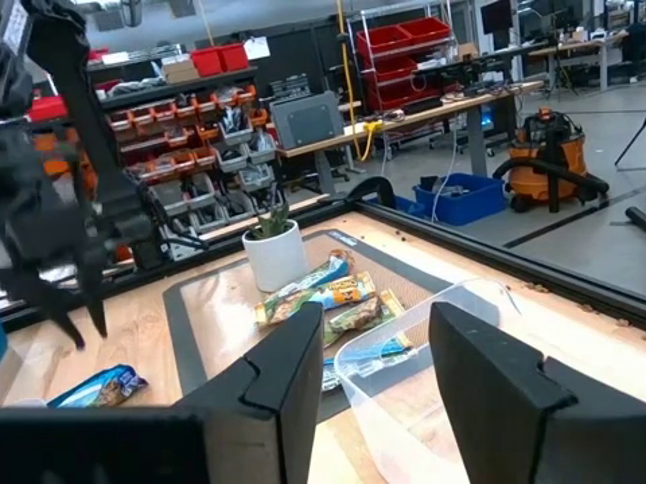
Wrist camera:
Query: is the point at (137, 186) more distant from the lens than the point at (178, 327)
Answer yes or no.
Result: Yes.
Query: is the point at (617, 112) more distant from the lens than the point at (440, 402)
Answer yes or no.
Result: Yes.
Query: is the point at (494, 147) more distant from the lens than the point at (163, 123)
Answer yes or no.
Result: Yes.
